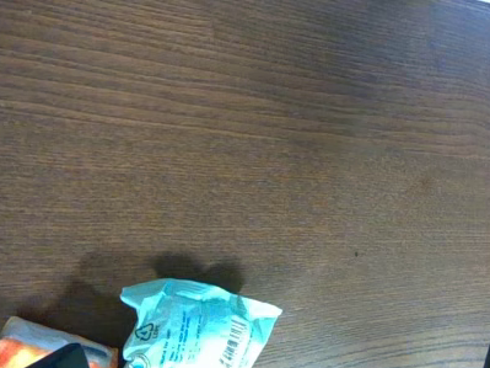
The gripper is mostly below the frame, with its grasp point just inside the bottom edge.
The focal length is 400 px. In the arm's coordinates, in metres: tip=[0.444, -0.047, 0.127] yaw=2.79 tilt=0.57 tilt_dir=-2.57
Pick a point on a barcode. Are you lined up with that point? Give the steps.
Barcode: at (237, 326)
Where the gripper would land: (205, 285)
Error right in the image ≈ 0.015 m
Error up in the image ≈ -0.020 m
Image right, in the arm's axes = (cos(yaw), sin(yaw)) = (cos(2.79), sin(2.79)) = (-0.939, 0.344)
Image up, in the arm's axes = (-sin(yaw), cos(yaw)) = (-0.344, -0.939)
Move = error right * image right + error up * image up = 0.015 * (-0.939, 0.344) + (-0.020) * (-0.344, -0.939) = (-0.007, 0.024) m
Goal = tip + move = (0.444, -0.047) + (-0.007, 0.024) = (0.437, -0.023) m
Distance to move = sqrt((-0.007)^2 + 0.024^2) = 0.025 m
Lined up (within 0.02 m)? 0.025 >= 0.02, so no
